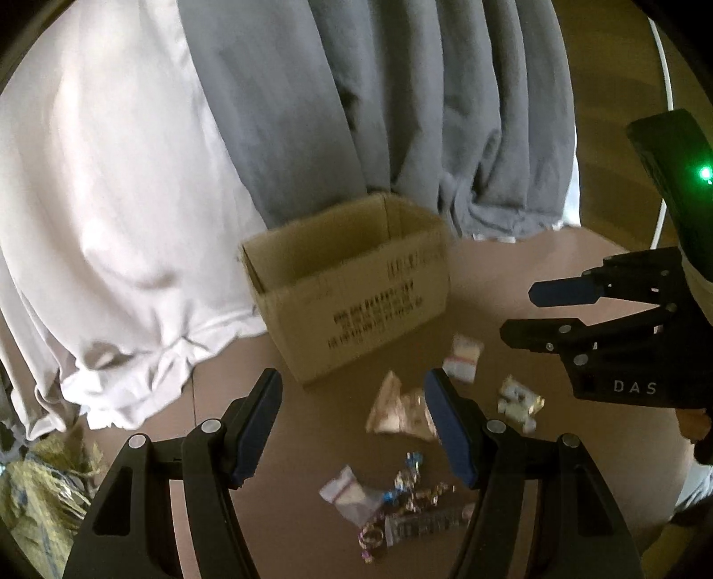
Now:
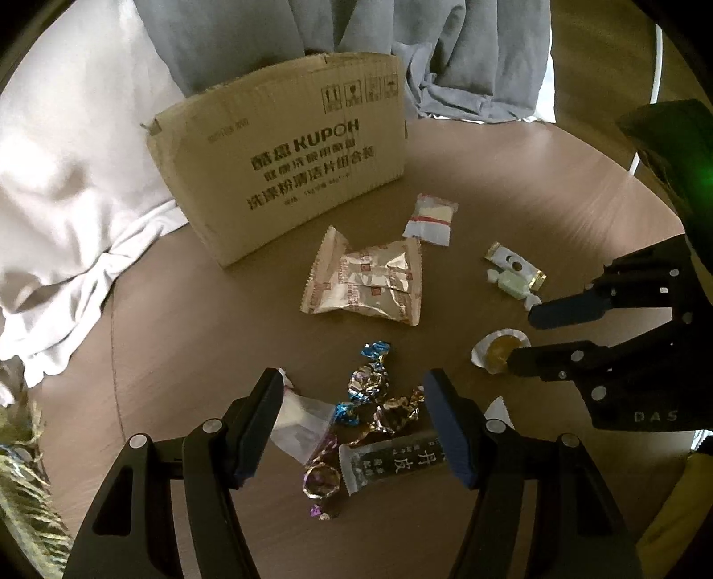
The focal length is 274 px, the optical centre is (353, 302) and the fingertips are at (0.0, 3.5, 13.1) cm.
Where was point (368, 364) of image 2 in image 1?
[408, 468]
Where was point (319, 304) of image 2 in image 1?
[378, 427]
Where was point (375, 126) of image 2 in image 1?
[425, 283]
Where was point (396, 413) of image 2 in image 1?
[423, 500]
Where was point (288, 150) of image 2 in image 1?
[360, 308]
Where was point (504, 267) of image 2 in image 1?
[512, 398]
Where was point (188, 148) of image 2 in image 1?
[289, 307]
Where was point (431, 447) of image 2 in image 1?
[442, 520]
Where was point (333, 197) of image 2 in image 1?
[390, 335]
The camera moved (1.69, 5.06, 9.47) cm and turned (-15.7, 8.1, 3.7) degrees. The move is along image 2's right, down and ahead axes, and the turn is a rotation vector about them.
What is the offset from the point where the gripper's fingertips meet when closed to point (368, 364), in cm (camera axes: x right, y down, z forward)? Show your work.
Match in image 1: (408, 468)
Lens distortion: too large to triangulate
Depth by eye ≈ 16.9 cm
Right of the camera = (x - centre x) × depth / focal length = (368 - 353) × 16.9 / 274 = 0.9 cm
Down from the camera = (y - centre y) × depth / focal length = (364 - 302) × 16.9 / 274 = 3.8 cm
From the fingertips = (right, down, depth) - fingertips = (0.9, 3.8, 16.9) - (0.0, 3.5, 13.1) = (0.9, 0.3, 3.8) cm
Between the fingers? no
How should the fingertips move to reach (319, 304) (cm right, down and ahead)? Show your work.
Match in image 1: (378, 427)
Lens distortion: too large to triangulate
Depth by eye ≈ 19.5 cm
Right of the camera = (x - centre x) × depth / focal length = (319 - 353) × 19.5 / 274 = -2.4 cm
Down from the camera = (y - centre y) × depth / focal length = (304 - 302) × 19.5 / 274 = 0.1 cm
From the fingertips = (right, down, depth) - fingertips = (-2.4, 0.1, 19.5) - (0.0, 3.5, 13.1) = (-2.4, -3.4, 6.4) cm
Between the fingers? no
